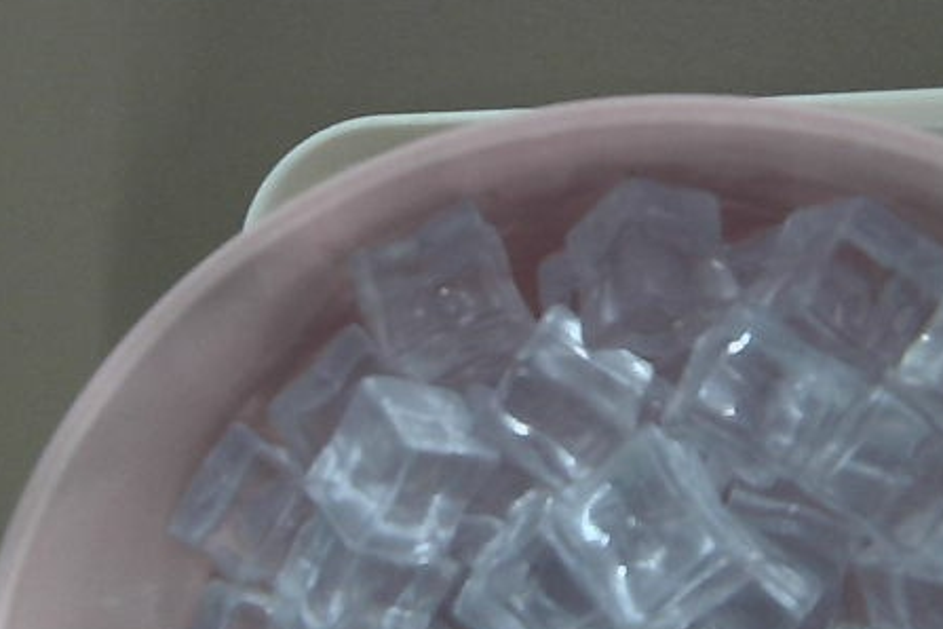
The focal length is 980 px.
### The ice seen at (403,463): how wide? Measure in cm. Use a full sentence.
To grasp the ice seen at (403,463), the gripper must open about 2.5 cm.

